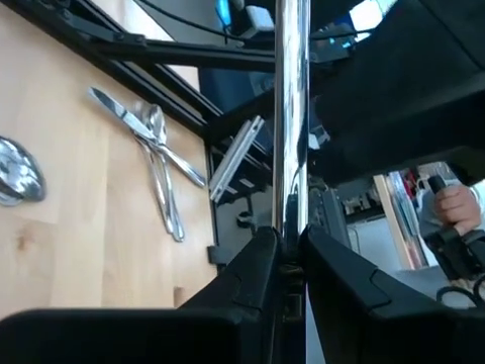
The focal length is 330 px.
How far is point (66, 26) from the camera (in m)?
0.33
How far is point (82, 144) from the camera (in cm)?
32.8
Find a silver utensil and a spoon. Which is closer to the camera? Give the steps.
Silver utensil: pixel (113, 106), depth ≈ 37.5 cm
Spoon: pixel (10, 161), depth ≈ 25.6 cm
Comparison: 25.6 < 37.5
Answer: spoon
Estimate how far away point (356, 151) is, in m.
0.13
